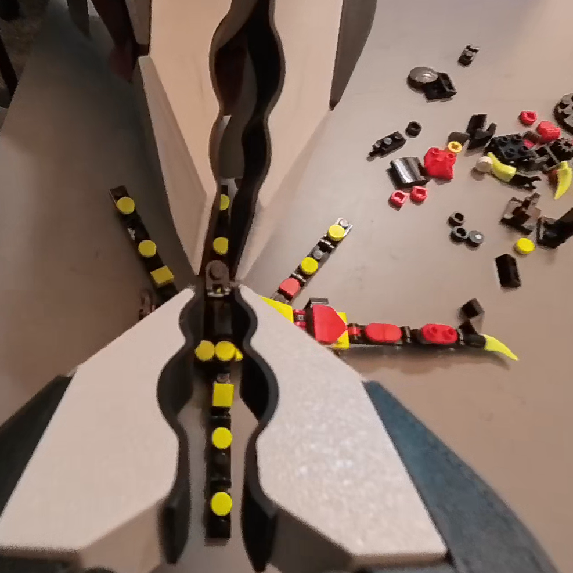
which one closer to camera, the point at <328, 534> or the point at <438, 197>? the point at <328, 534>
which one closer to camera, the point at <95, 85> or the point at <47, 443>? the point at <47, 443>
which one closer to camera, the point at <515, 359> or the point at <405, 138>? the point at <515, 359>
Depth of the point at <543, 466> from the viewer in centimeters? 20.6 cm
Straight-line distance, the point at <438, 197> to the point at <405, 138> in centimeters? 4.2 cm
